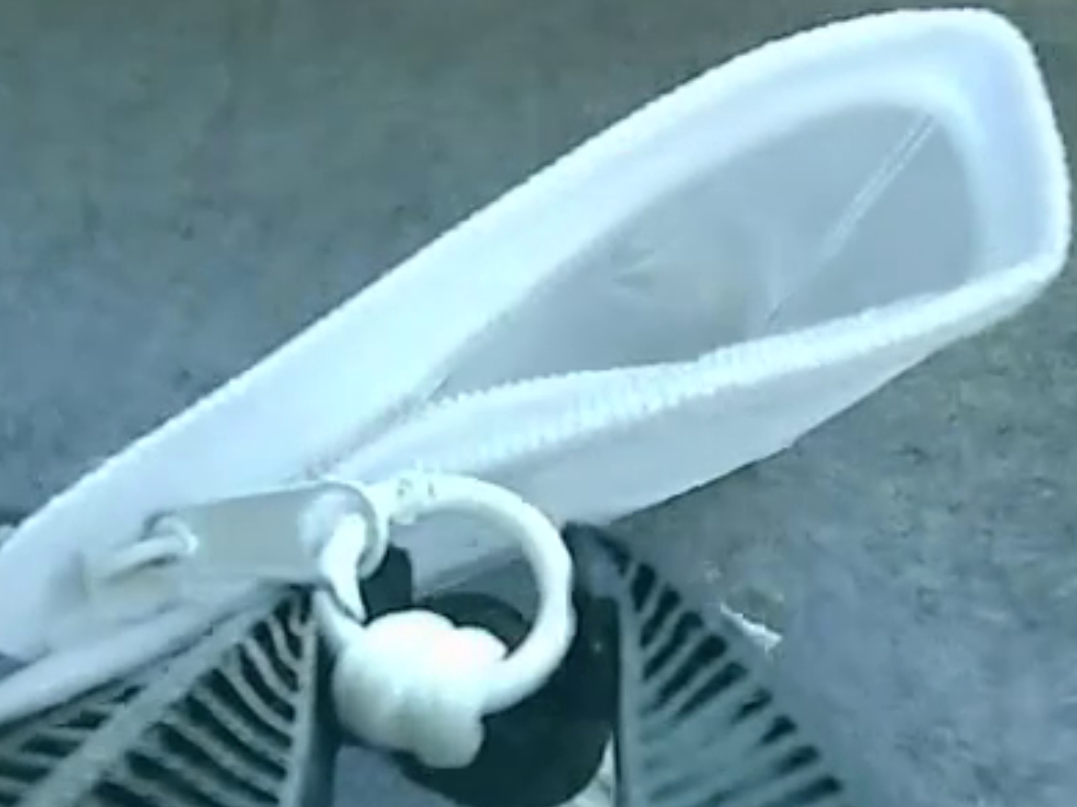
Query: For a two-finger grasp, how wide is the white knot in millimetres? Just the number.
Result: 13
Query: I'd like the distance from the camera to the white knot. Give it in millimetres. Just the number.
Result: 102
